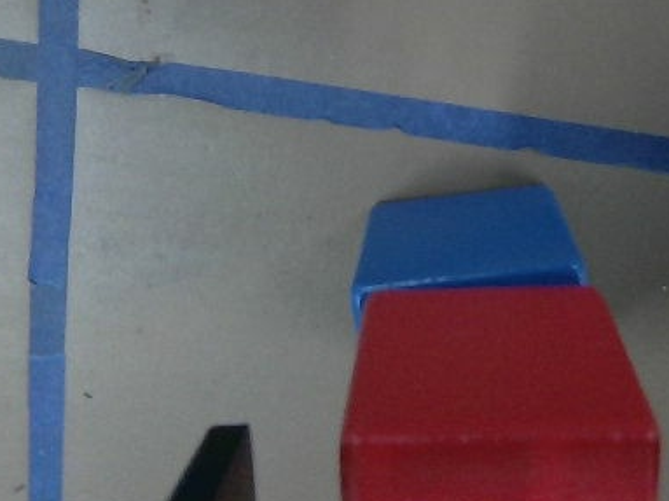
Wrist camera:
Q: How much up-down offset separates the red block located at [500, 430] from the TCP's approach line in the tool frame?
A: Aligning the fingers with the red block located at [500, 430], as seen in the wrist camera, takes a vertical move of 2.0 centimetres up.
